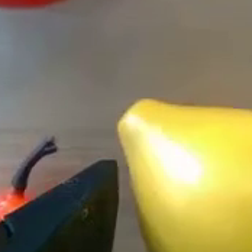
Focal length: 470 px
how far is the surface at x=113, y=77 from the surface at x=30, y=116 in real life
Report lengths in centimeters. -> around 2.4 cm
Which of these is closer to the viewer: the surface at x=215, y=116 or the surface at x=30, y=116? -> the surface at x=215, y=116
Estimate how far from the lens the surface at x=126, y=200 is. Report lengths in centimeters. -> around 12.7 cm
